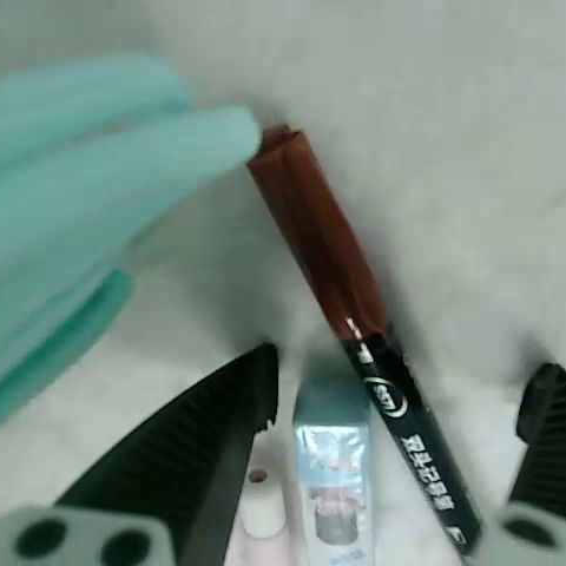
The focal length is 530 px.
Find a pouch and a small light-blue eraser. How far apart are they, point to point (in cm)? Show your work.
Pouch: at (45, 177), depth: about 10.5 cm
Small light-blue eraser: at (329, 453), depth: about 12.5 cm
Gap across the image: about 8.3 cm
Depth gap = 12.5 - 10.5 = 2.0 cm
Distance = sqrt(gap across the image^2 + depth gap^2) = sqrt(8.3^2 + 2.0^2) = 8.5 cm
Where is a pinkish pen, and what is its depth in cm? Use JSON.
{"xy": [262, 508], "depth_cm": 14.6}
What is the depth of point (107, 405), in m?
0.139
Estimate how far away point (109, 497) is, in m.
0.086
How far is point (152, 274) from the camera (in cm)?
12.1
